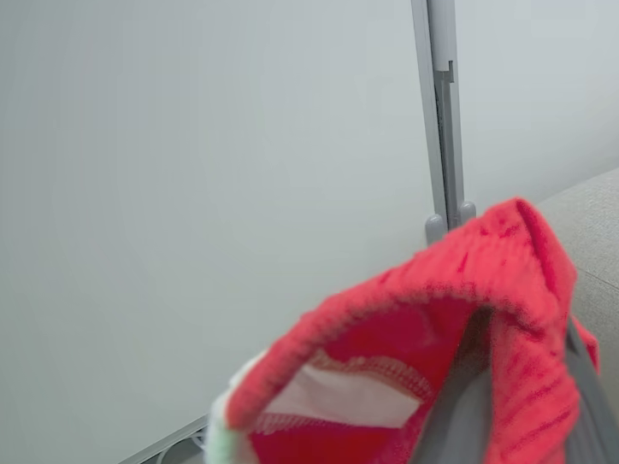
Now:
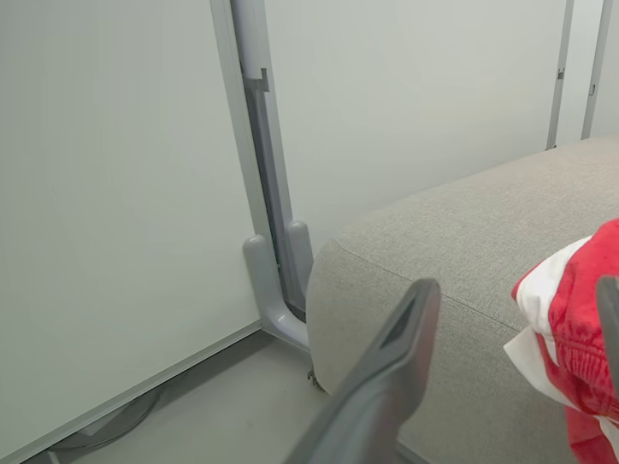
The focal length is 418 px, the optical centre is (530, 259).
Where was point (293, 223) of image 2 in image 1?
[464, 203]
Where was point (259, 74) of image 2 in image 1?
[446, 66]
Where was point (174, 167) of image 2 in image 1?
[378, 155]
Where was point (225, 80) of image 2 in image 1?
[420, 73]
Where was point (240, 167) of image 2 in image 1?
[427, 153]
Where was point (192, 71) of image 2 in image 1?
[395, 67]
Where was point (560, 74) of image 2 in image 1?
out of view
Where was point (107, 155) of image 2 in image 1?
[330, 146]
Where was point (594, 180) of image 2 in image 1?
out of view
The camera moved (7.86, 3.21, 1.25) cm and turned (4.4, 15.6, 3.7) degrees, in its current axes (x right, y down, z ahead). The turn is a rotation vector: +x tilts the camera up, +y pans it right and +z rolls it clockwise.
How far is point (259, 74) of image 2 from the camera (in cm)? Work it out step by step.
In image 1: (446, 66)
Lens distortion: too large to triangulate
Estimated depth ≈ 62.0 cm
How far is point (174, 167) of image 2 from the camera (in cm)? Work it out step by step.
In image 1: (378, 155)
Lens distortion: too large to triangulate
Estimated depth ≈ 56.0 cm
